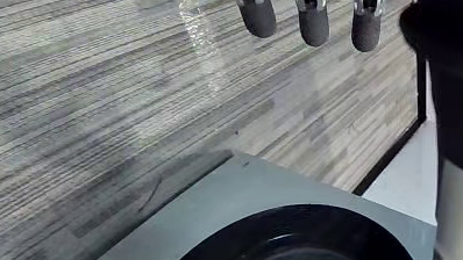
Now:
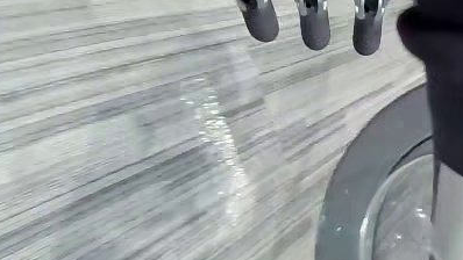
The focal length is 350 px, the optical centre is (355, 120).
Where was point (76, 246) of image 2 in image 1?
[104, 94]
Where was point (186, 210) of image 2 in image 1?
[178, 80]
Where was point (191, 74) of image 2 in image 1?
out of view
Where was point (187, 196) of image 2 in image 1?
[179, 70]
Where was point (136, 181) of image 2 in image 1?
[142, 53]
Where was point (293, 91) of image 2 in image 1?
out of view
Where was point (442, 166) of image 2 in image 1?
on the gripper
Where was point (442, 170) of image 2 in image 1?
on the gripper
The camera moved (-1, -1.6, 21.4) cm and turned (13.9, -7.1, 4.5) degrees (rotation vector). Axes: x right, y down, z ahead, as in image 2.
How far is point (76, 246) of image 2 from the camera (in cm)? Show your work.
Match in image 1: (104, 94)
Lens distortion: small
With the camera's turn undone = (104, 94) rotated by (-13.9, 7.1, -4.5) degrees = (163, 195)
Disparity in x = 163 − 76 = 87 px
Pixels from centre = 163 − 355 = -192 px
Depth = (focal length × move right − pixels from centre × move ahead) ÷ disparity = (350 × (-1) − (-192) × 21.4) ÷ 87 = (-350 − (-4108.8)) ÷ 87 = 3758.8 ÷ 87 = 43.2 cm
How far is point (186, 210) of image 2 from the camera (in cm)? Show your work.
Match in image 1: (178, 80)
Lens distortion: small
With the camera's turn undone = (178, 80) rotated by (-13.9, 7.1, -4.5) degrees = (230, 177)
Disparity in x = 230 − 186 = 44 px
Pixels from centre = 230 − 355 = -125 px
Depth = (focal length × move right − pixels from centre × move ahead) ÷ disparity = (350 × (-1) − (-125) × 21.4) ÷ 44 = (-350 − (-2675)) ÷ 44 = 2325 ÷ 44 = 52.8 cm
